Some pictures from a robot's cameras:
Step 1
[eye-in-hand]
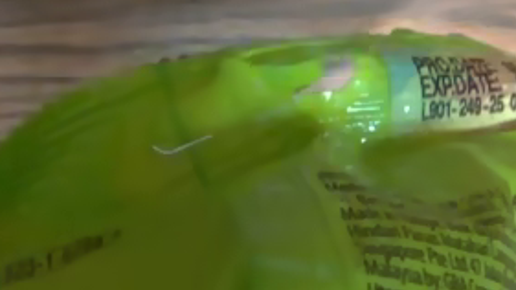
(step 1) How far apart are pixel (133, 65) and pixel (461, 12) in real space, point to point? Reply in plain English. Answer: The 3D distance between pixel (133, 65) and pixel (461, 12) comes to 98 mm.
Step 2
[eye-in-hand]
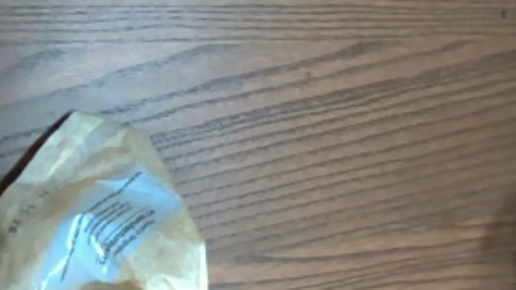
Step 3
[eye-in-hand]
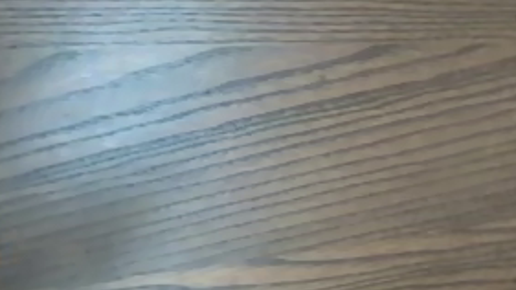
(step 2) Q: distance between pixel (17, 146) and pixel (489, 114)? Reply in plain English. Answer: Pixel (17, 146) and pixel (489, 114) sit about 296 mm from each other.
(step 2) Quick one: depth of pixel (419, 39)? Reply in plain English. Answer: From the lens, pixel (419, 39) is about 379 mm away.
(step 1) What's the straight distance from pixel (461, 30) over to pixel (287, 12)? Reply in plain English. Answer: The 3D distance between pixel (461, 30) and pixel (287, 12) comes to 54 mm.
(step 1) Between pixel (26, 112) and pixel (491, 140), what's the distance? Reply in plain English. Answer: The Euclidean distance from pixel (26, 112) to pixel (491, 140) measures 140 mm.
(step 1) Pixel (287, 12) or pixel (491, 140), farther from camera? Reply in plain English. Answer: Comparing how far pixel (287, 12) and pixel (491, 140) are from the camera, the farther is pixel (287, 12).
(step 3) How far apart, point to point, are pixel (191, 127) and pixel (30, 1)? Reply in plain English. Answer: A string stretched from pixel (191, 127) to pixel (30, 1) would measure 101 mm.
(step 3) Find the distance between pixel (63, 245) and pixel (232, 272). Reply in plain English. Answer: The Euclidean distance from pixel (63, 245) to pixel (232, 272) measures 93 mm.
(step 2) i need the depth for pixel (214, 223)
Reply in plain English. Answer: The estimated depth of pixel (214, 223) from the camera is 330 mm.
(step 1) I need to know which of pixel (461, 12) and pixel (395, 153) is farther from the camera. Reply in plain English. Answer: Of the pair pixel (461, 12) and pixel (395, 153), the one farther out is pixel (461, 12).
